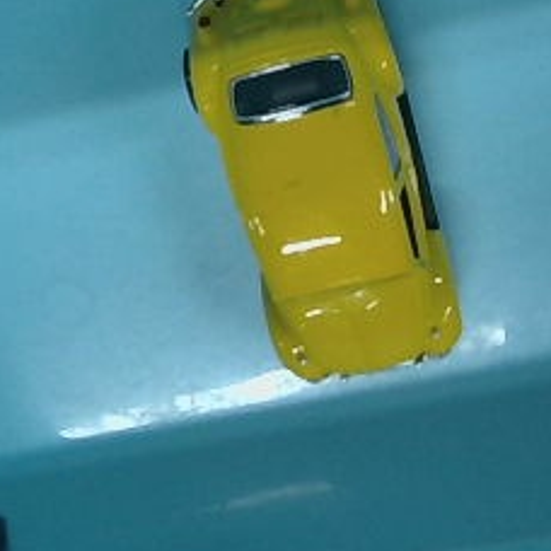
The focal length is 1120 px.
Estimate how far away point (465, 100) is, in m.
0.270
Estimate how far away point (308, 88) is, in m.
0.234
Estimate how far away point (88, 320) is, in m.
0.304
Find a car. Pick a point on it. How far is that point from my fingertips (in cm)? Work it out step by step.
Where the fingertips would meet: pixel (336, 537), depth ≈ 16.0 cm
Car: pixel (293, 83), depth ≈ 23.4 cm
Forward = object depth - fingertip depth = 23.4 - 16.0 = 7.4 cm
Right of the fingertips ≈ -0.3 cm
Down from the fingertips ≈ -6.8 cm
Total distance = √(forward² + right² + down²) = √(7.4² + (-0.3)² + (-6.8)²) = 10.1 cm
